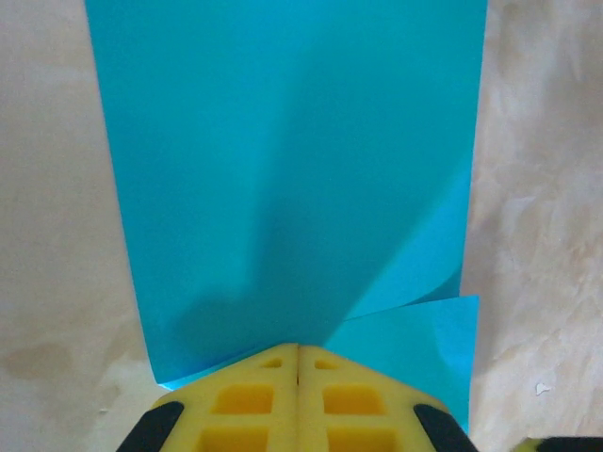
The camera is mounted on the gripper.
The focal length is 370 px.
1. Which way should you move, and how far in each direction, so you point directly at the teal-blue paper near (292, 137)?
left 2 millimeters and up 54 millimeters
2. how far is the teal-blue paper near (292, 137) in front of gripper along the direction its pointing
15 millimeters
